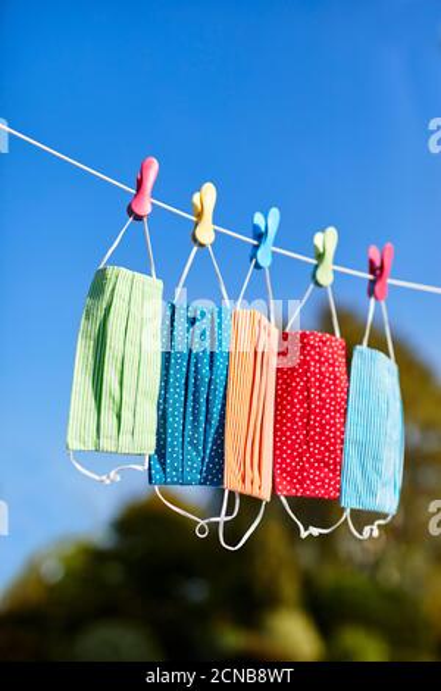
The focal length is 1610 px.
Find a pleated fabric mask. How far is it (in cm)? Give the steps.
Pixel: (249, 409)
Opposite edges: (240, 547), (252, 265)
Span in the image = √((252 − 240)² + (547 − 265)²) = 282 px
True span ≈ 28.2 cm
Depth = focal length × true span ÷ span in the image = 1610 × 28.2 ÷ 282 = 161.0 cm
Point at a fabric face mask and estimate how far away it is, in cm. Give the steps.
Pixel: (193, 397)
Opposite edges: (196, 532), (208, 247)
Span in the image = √((208 − 196)² + (532 − 247)²) = 285 px
True span ≈ 28.1 cm
Depth = focal length × true span ÷ span in the image = 1610 × 28.1 ÷ 285 = 158.7 cm
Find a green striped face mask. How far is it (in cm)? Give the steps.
Pixel: (118, 365)
Opposite edges: (106, 482), (130, 221)
Span in the image = √((130 − 106)² + (482 − 221)²) = 262 px
True span ≈ 25.1 cm
Depth = focal length × true span ÷ span in the image = 1610 × 25.1 ÷ 262 = 154.2 cm
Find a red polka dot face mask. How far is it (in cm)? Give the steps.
Pixel: (309, 416)
Opposite edges: (303, 537), (312, 284)
Span in the image = √((312 − 303)² + (537 − 284)²) = 253 px
True span ≈ 26.2 cm
Depth = focal length × true span ÷ span in the image = 1610 × 26.2 ÷ 253 = 166.7 cm
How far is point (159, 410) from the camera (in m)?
1.577
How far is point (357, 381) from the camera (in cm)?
170.1
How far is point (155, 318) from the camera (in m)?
1.562
